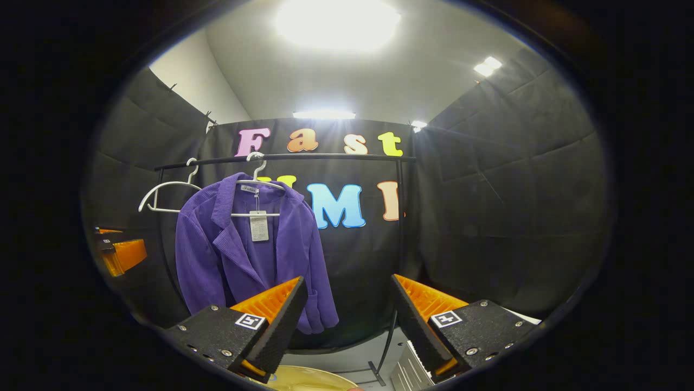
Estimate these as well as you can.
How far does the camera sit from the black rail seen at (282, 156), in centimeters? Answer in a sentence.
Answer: From the lens, the black rail seen at (282, 156) is about 43.4 cm away.
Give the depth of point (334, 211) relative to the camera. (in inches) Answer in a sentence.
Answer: Point (334, 211) has a depth from the camera of 39.8 in.
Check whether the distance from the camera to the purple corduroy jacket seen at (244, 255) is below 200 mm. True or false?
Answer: false
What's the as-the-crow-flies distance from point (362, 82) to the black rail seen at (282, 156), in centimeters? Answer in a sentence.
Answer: A string stretched from point (362, 82) to the black rail seen at (282, 156) would measure 229.0 cm.
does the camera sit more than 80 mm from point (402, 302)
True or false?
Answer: true
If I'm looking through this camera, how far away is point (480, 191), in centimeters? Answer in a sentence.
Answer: The distance between the lens and point (480, 191) is 63.0 cm.
